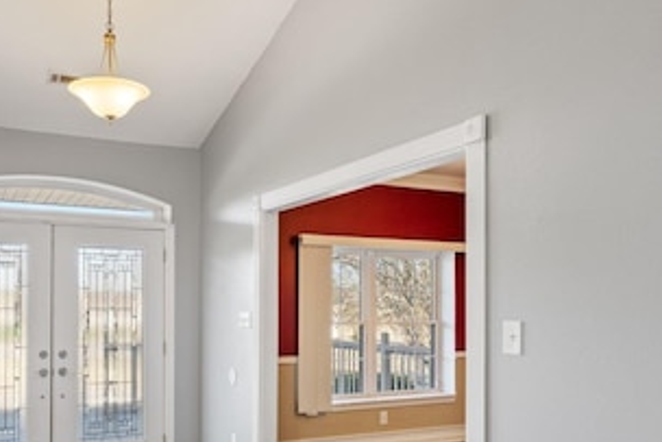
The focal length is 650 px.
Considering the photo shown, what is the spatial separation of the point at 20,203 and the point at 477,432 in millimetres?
4058

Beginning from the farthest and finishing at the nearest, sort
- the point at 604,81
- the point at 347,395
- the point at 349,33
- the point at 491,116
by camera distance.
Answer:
the point at 347,395 > the point at 349,33 > the point at 491,116 > the point at 604,81

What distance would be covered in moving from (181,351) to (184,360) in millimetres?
82

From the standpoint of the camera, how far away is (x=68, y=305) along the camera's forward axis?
5.13m

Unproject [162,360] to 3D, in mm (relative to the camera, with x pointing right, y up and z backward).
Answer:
(-1510, -1243, -5513)

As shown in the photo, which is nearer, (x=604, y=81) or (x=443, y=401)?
(x=604, y=81)

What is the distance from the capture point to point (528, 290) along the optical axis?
8.75 ft

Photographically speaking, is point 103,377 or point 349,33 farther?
point 103,377

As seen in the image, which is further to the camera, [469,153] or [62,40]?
[62,40]

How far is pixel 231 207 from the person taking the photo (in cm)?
523

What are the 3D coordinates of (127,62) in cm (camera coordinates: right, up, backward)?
(-149, 114, -471)

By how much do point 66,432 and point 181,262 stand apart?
1.78m

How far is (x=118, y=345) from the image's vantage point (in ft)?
17.6

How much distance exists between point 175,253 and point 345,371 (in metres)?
2.19

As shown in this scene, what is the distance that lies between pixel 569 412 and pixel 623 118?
3.40 feet

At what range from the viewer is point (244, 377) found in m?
4.80

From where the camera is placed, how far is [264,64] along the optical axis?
491cm

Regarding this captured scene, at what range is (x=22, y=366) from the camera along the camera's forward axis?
489cm

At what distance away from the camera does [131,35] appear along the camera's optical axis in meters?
4.48

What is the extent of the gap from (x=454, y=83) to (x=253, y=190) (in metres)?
2.12

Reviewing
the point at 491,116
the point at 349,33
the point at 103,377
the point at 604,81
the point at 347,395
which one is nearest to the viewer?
the point at 604,81

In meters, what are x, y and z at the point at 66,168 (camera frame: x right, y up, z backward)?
(-2.22, 0.44, -5.23)

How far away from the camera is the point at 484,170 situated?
290 centimetres
